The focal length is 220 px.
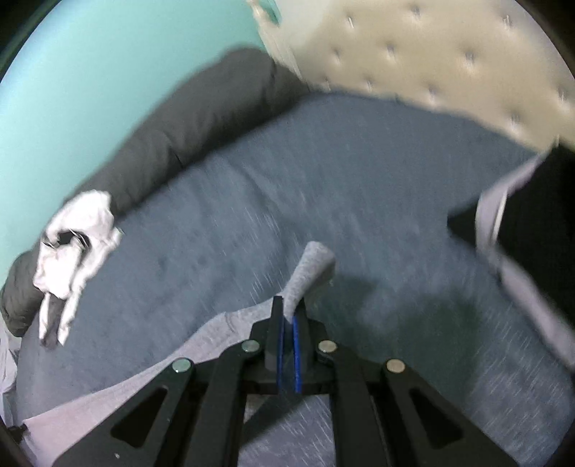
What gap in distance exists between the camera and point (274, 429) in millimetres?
139

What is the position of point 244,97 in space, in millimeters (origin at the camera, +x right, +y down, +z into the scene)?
(-116, -413, 501)

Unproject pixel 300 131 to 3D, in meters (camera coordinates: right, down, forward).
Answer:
(0.030, -0.267, 0.464)

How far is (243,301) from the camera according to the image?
0.24m

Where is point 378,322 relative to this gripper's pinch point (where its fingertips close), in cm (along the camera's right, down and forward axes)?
(7.7, 2.7, 4.1)

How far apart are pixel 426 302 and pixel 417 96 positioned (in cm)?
49.0

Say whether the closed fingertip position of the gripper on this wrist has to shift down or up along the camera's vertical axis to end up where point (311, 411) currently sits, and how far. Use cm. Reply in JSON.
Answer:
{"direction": "down", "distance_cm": 9.5}

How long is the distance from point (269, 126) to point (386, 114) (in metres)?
0.32

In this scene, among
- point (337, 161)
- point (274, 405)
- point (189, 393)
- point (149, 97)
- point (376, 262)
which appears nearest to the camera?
point (189, 393)

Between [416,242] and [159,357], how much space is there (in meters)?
0.33

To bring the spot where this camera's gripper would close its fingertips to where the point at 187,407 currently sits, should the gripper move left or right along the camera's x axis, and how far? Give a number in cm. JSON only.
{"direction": "left", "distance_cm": 3.5}

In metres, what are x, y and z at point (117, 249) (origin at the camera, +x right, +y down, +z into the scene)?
(-0.453, 0.007, 0.467)

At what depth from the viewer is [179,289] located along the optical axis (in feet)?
0.94

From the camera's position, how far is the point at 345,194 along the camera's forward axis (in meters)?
0.29

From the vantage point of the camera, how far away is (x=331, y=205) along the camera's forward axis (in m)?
0.28

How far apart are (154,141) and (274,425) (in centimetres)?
71.1

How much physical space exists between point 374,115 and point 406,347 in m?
0.45

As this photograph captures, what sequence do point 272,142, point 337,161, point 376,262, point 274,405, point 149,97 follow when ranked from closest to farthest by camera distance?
point 274,405 < point 376,262 < point 337,161 < point 272,142 < point 149,97

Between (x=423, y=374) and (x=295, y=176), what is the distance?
329 mm

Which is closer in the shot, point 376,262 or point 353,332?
point 353,332

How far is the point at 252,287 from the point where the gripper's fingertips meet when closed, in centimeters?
12.2

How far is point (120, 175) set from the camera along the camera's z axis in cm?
51.1

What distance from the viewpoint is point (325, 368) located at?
0.241 ft

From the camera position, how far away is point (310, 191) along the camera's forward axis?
0.32 meters

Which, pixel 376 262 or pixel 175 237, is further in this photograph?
pixel 175 237

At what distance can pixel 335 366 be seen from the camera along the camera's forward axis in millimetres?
70

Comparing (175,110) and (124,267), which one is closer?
(124,267)
